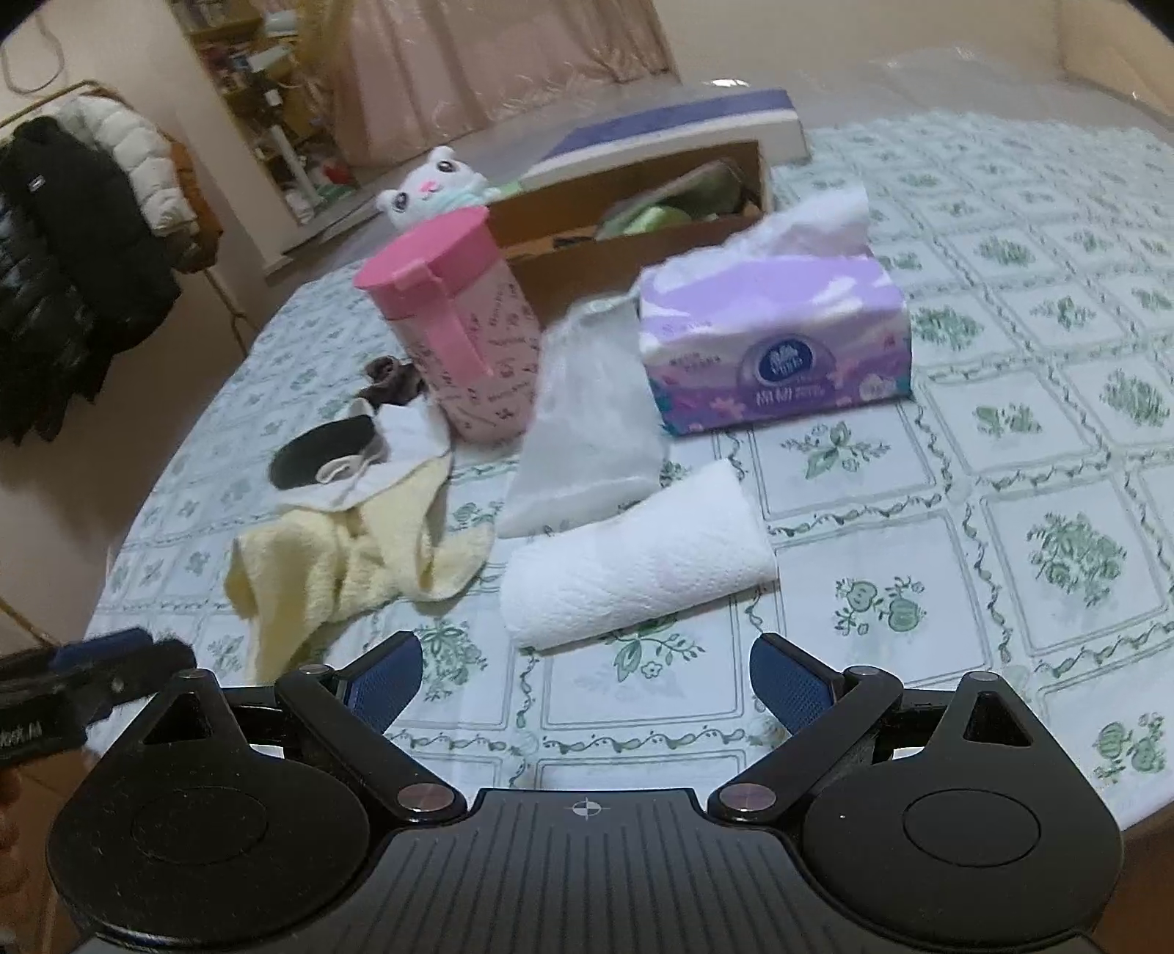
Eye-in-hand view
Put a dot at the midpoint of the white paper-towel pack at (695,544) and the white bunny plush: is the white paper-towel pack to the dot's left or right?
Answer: right
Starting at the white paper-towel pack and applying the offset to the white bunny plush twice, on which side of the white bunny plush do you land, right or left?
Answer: left
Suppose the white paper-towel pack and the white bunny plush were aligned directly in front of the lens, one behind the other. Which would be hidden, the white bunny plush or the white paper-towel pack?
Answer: the white bunny plush
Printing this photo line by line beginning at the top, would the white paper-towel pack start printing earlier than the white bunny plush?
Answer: no
